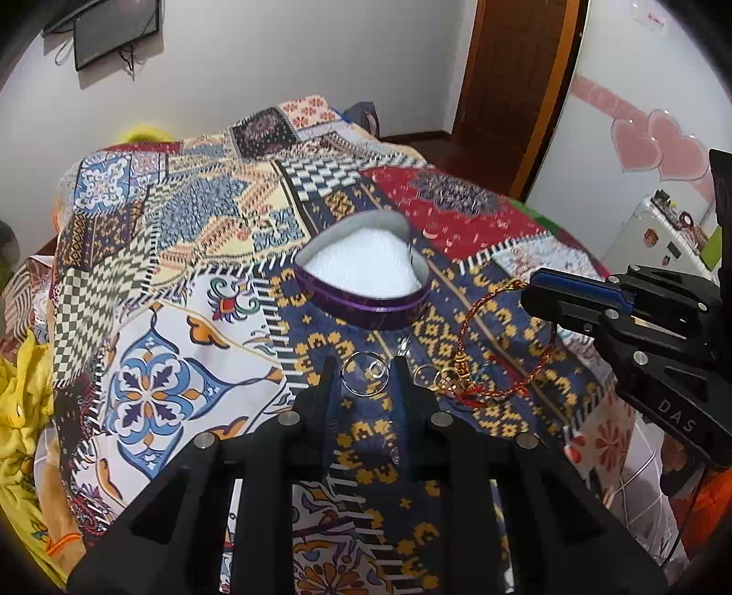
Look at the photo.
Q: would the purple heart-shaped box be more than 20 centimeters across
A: No.
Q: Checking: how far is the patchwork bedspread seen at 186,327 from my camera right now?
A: Roughly 17.2 centimeters.
